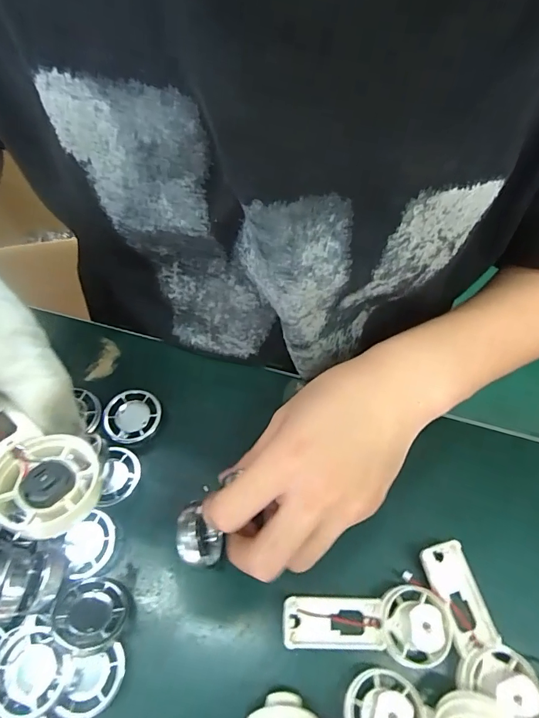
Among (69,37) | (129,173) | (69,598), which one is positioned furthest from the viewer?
(69,598)

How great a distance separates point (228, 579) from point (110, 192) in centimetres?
23.5

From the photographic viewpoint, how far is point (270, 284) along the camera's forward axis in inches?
8.60

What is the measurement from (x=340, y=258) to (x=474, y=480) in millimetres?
220

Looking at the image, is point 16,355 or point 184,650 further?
point 184,650

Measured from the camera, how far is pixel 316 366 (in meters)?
0.286

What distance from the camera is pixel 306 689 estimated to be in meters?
0.231

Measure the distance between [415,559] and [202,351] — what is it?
201mm

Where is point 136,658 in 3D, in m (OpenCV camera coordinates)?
(-0.073, 0.164, 0.228)

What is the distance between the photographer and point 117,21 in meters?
0.154

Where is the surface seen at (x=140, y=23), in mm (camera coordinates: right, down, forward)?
(-47, -122, 151)

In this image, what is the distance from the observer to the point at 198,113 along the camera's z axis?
171 mm

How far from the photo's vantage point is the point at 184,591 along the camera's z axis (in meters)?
0.250

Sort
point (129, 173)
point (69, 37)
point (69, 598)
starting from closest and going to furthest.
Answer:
1. point (69, 37)
2. point (129, 173)
3. point (69, 598)

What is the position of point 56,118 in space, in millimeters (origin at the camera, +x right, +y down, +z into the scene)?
(-95, -108, 187)

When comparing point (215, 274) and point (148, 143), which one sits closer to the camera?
point (148, 143)

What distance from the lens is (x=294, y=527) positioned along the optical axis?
0.666ft

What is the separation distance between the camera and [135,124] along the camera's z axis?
17.9 centimetres

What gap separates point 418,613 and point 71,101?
303 millimetres

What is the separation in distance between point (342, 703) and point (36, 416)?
0.219m

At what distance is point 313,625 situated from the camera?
0.772ft

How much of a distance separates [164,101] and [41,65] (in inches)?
2.07
